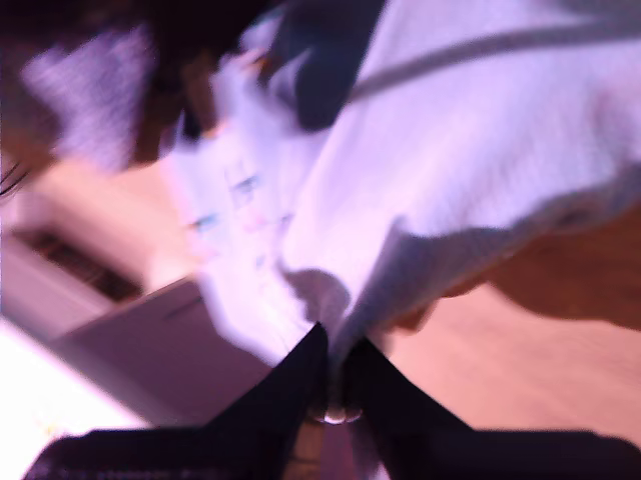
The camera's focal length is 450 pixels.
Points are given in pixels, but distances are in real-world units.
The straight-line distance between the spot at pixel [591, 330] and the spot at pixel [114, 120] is 20.7 cm.
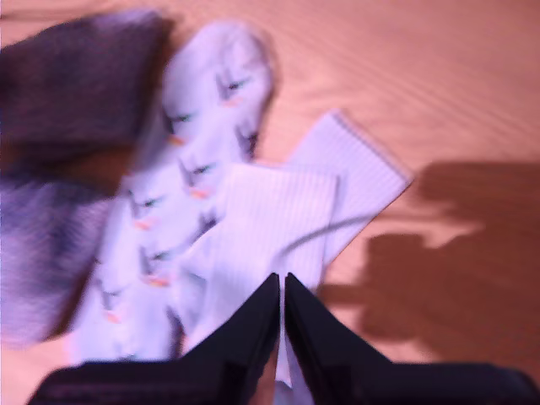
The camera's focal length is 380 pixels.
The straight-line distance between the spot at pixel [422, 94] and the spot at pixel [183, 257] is 18.8 cm.
